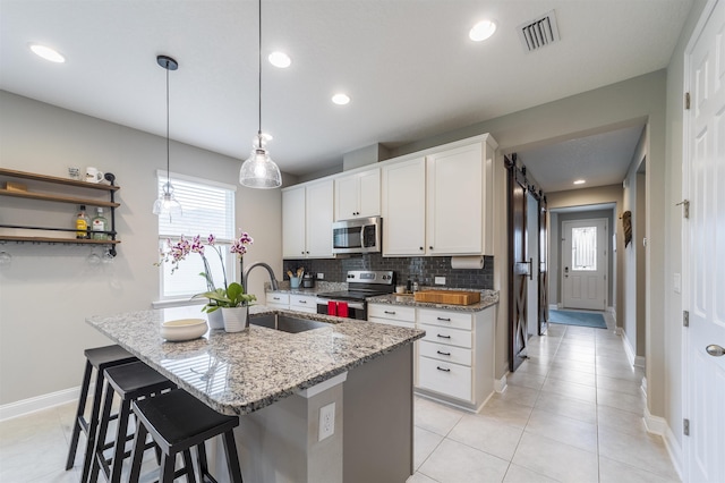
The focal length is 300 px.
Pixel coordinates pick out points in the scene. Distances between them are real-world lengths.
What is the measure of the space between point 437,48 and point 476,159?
43.2 inches

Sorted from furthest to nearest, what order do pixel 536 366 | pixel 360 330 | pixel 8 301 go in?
pixel 536 366 > pixel 8 301 > pixel 360 330

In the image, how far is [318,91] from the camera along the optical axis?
8.34ft

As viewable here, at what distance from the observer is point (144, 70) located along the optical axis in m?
2.25

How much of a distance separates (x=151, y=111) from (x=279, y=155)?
1.54 m

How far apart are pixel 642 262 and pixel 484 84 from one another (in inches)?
119

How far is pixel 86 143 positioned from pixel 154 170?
23.1 inches

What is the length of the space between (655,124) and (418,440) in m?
2.94

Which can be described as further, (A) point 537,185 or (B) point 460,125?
(A) point 537,185

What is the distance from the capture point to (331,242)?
4.09 meters

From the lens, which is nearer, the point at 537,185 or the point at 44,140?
the point at 44,140

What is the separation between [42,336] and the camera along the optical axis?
266 centimetres

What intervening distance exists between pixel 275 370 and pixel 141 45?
230cm

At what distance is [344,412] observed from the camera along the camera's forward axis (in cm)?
130

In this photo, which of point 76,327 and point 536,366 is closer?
point 76,327

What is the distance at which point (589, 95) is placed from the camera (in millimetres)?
2514

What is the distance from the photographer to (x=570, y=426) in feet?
7.68

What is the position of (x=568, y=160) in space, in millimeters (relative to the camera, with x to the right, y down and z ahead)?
(2896, -1141, 4238)

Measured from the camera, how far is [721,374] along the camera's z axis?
4.08 feet

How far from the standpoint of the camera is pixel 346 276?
4348 mm

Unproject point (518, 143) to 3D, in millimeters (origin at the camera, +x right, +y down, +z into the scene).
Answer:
(1486, -935, 2871)

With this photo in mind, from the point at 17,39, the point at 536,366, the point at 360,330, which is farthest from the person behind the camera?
the point at 536,366

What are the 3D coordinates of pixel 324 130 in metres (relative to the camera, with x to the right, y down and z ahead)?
(-0.42, -1.22, 3.34)
